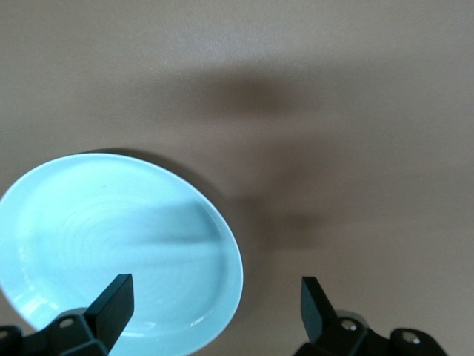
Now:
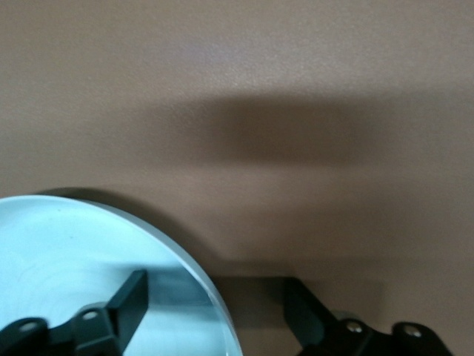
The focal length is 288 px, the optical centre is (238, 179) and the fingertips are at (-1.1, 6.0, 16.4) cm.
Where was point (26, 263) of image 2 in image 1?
[69, 211]
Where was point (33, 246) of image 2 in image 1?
[74, 196]
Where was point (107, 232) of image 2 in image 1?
[133, 180]
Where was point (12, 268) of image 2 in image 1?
[57, 216]
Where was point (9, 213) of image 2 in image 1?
[55, 172]
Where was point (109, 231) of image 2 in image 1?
[135, 179]
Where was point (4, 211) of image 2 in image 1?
[51, 171]
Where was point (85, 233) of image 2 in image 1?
[116, 182]
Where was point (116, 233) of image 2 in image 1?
[141, 180]
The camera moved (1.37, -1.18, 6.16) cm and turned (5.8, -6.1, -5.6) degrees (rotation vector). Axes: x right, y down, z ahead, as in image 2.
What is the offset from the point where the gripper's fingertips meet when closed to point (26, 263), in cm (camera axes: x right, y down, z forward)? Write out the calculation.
Same point in image 1: (69, 211)
Lens distortion: small
Without the rotation = (69, 211) rotated by (-5.8, 6.1, 5.6) degrees = (102, 224)
Shift in x = 102 - 26 = 76 px
Pixels from centre = 102 - 238 = -136 px
Depth = (focal length * move right - pixels from centre * move ahead) / shift = (288 * 1.37 - (-136) * 6.16) / 76 = (394.56 - (-837.76)) / 76 = 1232.32 / 76 = 16.2 cm
Right of the camera: about -12.1 cm
Down from the camera: about 4.8 cm
From the fingertips = (right, down, depth) - fingertips = (-12.1, 4.8, 16.2) - (-1.1, 6.0, 16.4) = (-11.0, -1.2, -0.2) cm
Would closing now pinch that exact spot? no
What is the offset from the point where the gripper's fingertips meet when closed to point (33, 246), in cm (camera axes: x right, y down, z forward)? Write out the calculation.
Same point in image 1: (74, 196)
Lens distortion: small
Without the rotation = (74, 196) rotated by (-5.8, 6.1, 5.6) degrees = (109, 210)
Shift in x = 109 - 33 = 76 px
Pixels from centre = 109 - 238 = -129 px
Depth = (focal length * move right - pixels from centre * move ahead) / shift = (288 * 1.37 - (-129) * 6.16) / 76 = (394.56 - (-794.64)) / 76 = 1189.2 / 76 = 15.6 cm
Right of the camera: about -11.3 cm
Down from the camera: about 3.7 cm
From the fingertips = (right, down, depth) - fingertips = (-11.3, 3.7, 15.6) - (-1.1, 6.0, 16.4) = (-10.2, -2.3, -0.8) cm
Would closing now pinch that exact spot? no
